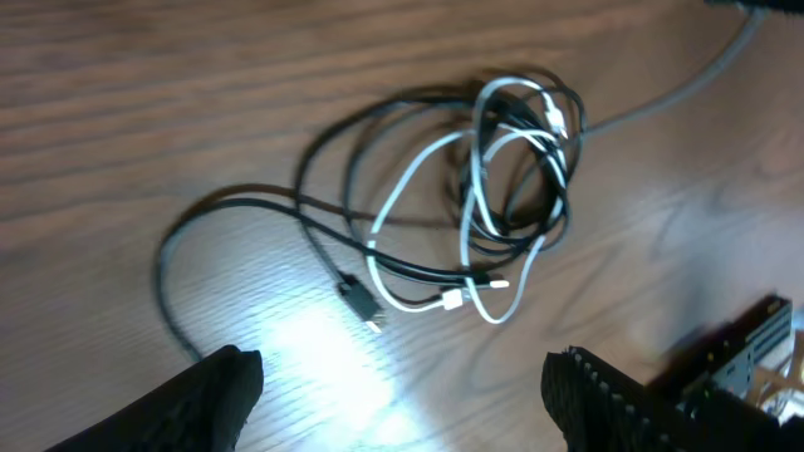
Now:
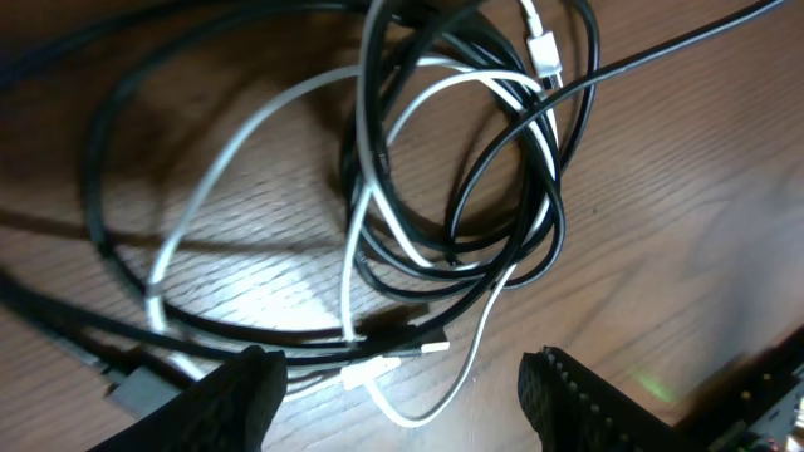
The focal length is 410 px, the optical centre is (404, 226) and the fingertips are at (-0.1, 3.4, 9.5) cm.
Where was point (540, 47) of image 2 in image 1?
[553, 116]
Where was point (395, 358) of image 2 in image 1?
[475, 290]
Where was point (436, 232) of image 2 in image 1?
[499, 219]
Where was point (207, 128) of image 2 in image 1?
[398, 162]
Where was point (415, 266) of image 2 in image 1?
[491, 234]
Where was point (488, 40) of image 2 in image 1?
[527, 115]
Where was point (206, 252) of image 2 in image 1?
[389, 223]
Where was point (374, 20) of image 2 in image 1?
[483, 107]
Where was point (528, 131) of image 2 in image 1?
[548, 162]
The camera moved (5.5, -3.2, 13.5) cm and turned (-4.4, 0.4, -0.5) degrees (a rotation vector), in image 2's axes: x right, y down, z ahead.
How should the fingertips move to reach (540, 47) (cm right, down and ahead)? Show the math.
In image 1: (553, 116)
Lens distortion: small
Corrected for the turn = (553, 116) rotated by (4.4, -0.4, 0.5) degrees = (554, 83)
Parallax in y = 83 - 47 = 36 px
Pixels from centre = 83 - 226 = -143 px
Depth = (focal length * move down - pixels from centre * move ahead) / parallax = (410 * (-3.2) - (-143) * 13.5) / 36 = (-1312 - (-1930.5)) / 36 = 618.5 / 36 = 17.2 cm
Right of the camera = (x - centre x) * depth / focal length = (540 - 404) * 17.2 / 410 = 5.7 cm
Down from the camera = (y - centre y) * depth / focal length = (47 - 226) * 17.2 / 410 = -7.5 cm
Offset = (right, down, depth) - fingertips = (5.7, -7.5, 17.2) - (-0.1, 3.4, 9.5) = (5.8, -10.9, 7.7) cm
Between the fingers? no
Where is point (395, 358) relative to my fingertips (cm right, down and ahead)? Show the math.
In image 1: (475, 290)
Lens distortion: small
Corrected for the turn = (475, 290) rotated by (4.4, -0.4, 0.5) degrees = (471, 259)
Parallax in y = 259 - 358 = -99 px
Pixels from centre = 259 - 226 = 33 px
Depth = (focal length * move down - pixels from centre * move ahead) / parallax = (410 * (-3.2) - 33 * 13.5) / (-99) = (-1312 - 445.5) / (-99) = -1757.5 / (-99) = 17.8 cm
Right of the camera = (x - centre x) * depth / focal length = (395 - 404) * 17.8 / 410 = -0.4 cm
Down from the camera = (y - centre y) * depth / focal length = (358 - 226) * 17.8 / 410 = 5.7 cm
Offset = (right, down, depth) - fingertips = (-0.4, 5.7, 17.8) - (-0.1, 3.4, 9.5) = (-0.3, 2.3, 8.3) cm
Between the fingers? no
